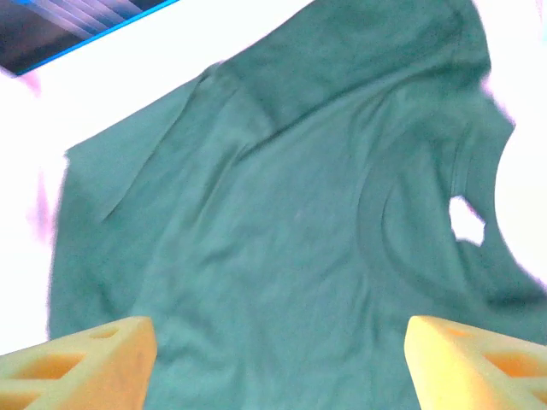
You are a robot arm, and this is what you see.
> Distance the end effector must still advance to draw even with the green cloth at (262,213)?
244 millimetres.
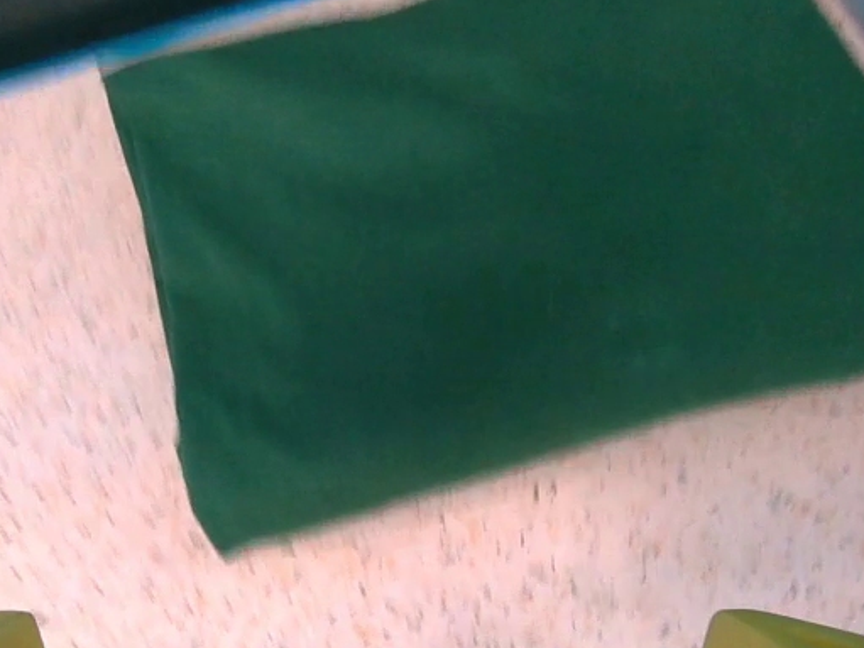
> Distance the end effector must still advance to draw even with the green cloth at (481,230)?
177 millimetres.
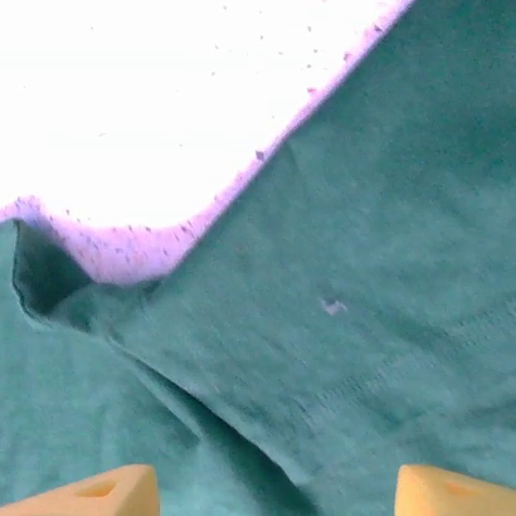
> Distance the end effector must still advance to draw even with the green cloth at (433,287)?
84 millimetres.
